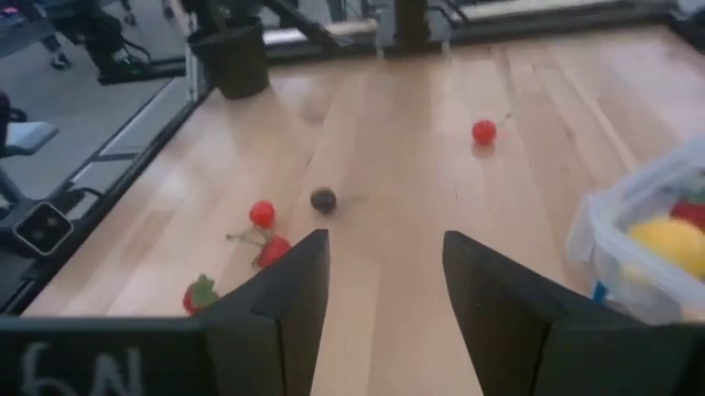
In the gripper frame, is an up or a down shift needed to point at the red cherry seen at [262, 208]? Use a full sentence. In the gripper frame, the vertical direction toward the red cherry seen at [262, 208] is down.
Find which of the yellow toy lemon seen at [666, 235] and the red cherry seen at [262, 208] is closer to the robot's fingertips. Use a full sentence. Of the yellow toy lemon seen at [666, 235] and the red cherry seen at [262, 208], the fingers are closer to the yellow toy lemon.
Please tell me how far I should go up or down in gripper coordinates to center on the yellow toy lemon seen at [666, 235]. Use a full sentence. In the gripper's frame, the vertical correction needed to align with the yellow toy lemon seen at [666, 235] is 45 mm down.
